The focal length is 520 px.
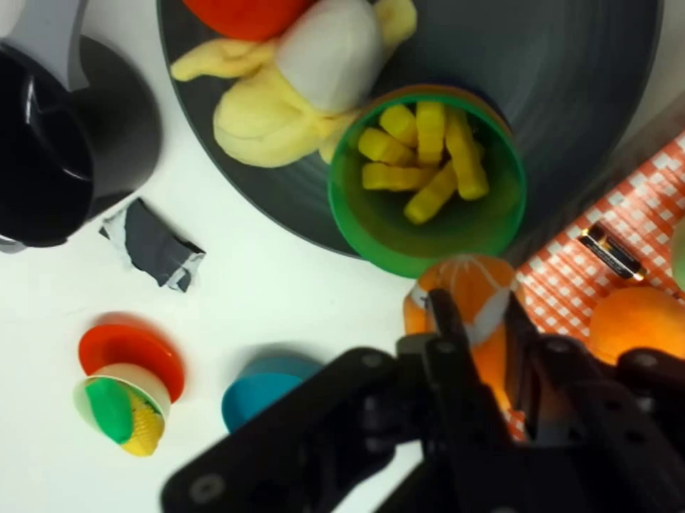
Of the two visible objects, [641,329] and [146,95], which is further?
[146,95]

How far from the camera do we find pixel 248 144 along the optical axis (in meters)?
0.281

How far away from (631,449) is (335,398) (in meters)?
0.054

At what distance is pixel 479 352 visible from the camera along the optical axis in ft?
0.480

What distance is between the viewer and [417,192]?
26.3 cm

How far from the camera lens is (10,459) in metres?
0.612

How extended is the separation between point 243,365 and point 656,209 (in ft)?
1.073

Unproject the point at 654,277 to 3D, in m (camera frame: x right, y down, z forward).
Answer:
(0.192, 0.013, 0.312)

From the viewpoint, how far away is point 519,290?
0.164 meters

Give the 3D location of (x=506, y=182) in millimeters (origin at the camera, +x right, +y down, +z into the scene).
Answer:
(73, -33, 229)

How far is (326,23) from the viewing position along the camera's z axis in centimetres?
23.5

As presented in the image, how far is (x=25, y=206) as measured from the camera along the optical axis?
349 mm

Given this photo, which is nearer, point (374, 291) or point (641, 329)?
point (641, 329)

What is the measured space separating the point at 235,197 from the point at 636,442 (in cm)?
32.0

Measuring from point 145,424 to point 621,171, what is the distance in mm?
397

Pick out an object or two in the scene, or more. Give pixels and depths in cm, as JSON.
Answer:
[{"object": "green cup", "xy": [349, 206], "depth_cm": 23.2}, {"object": "battery", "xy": [611, 250], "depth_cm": 30.1}, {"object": "orange plushy", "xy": [641, 320], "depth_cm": 29.0}]

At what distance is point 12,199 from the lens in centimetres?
34.7

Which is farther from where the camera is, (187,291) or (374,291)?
(187,291)
